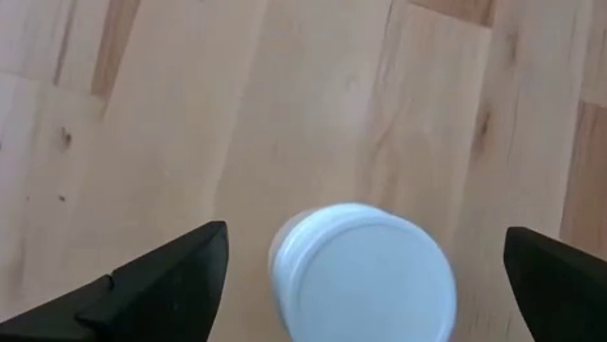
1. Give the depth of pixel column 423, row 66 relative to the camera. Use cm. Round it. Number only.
16
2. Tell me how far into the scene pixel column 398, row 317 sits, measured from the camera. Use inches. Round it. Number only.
3
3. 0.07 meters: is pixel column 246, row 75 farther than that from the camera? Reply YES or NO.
YES.
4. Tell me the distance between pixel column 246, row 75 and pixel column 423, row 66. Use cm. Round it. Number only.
7
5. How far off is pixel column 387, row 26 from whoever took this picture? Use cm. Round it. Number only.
16
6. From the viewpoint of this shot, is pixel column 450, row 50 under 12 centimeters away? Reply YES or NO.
NO.
